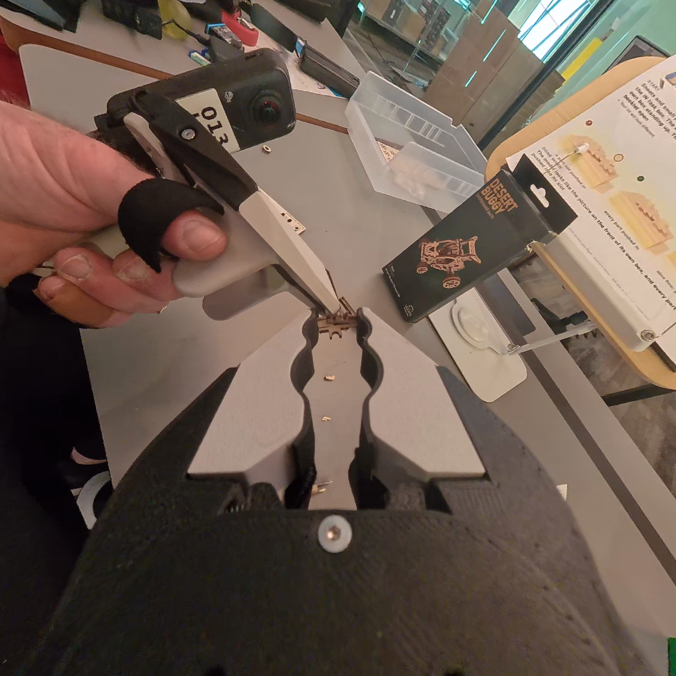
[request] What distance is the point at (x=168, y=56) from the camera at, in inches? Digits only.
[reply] 16.6
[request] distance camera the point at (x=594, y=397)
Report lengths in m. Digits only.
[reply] 0.559
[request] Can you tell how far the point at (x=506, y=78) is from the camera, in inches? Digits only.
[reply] 100.8
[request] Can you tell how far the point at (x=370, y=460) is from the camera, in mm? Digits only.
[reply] 78
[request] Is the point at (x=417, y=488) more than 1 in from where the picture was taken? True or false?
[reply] true
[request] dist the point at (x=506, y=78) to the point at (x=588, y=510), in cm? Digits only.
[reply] 357.0
